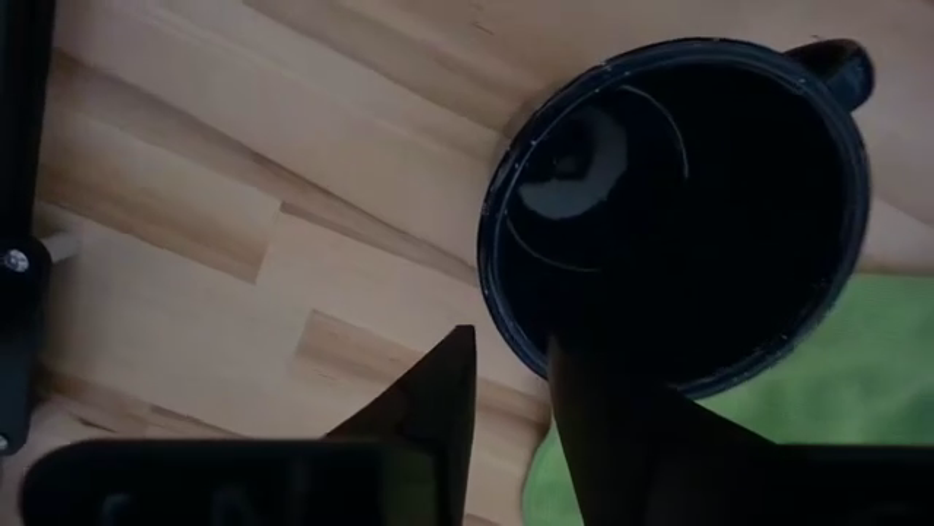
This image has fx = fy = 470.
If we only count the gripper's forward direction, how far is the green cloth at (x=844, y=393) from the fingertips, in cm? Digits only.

9.9

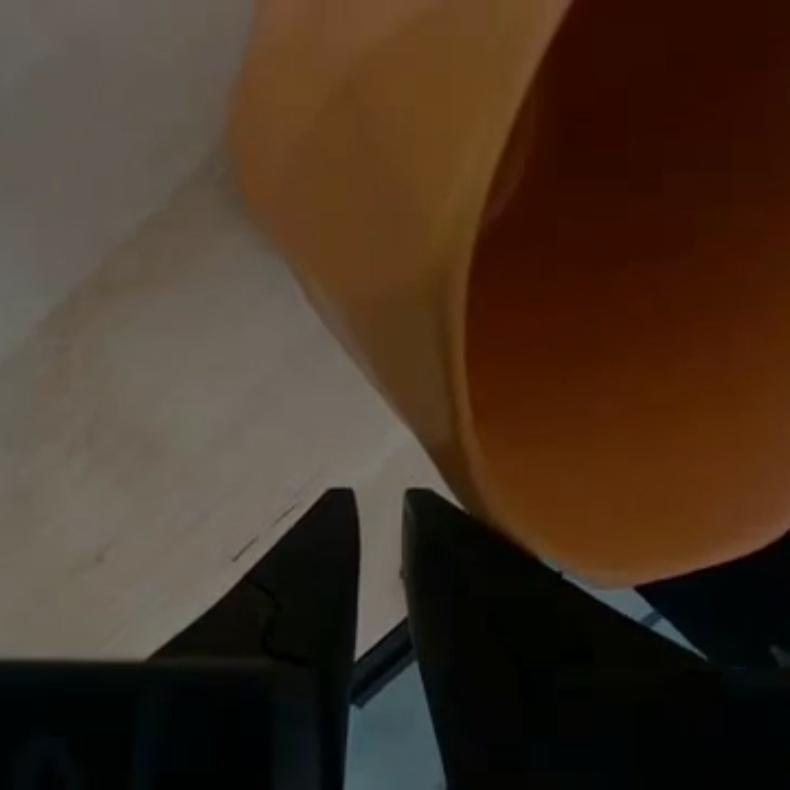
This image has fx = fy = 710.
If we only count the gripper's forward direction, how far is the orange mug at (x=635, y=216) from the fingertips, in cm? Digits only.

5.6

